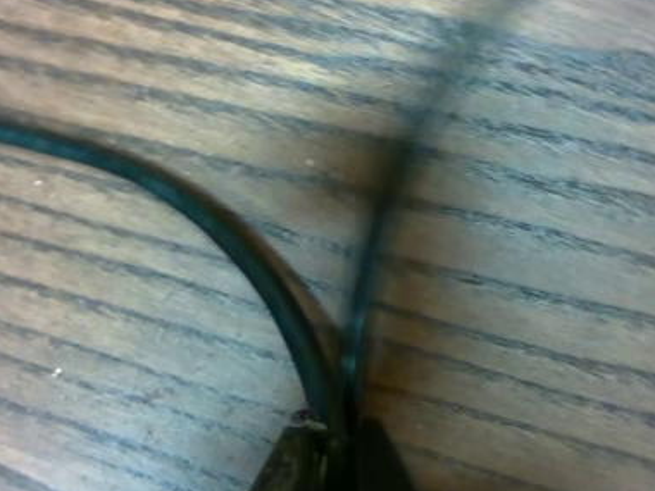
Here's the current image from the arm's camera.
the spot at (23, 57) camera distance: 4.0 inches
line length the spot at (616, 467) to the spot at (226, 372): 2.7 inches
depth reading for the spot at (616, 467): 3.7 inches
distance from camera to the spot at (169, 431): 4.0 inches
the spot at (326, 250) depth (from camera): 3.8 inches
the spot at (593, 488)–the spot at (326, 250) distance: 2.4 inches
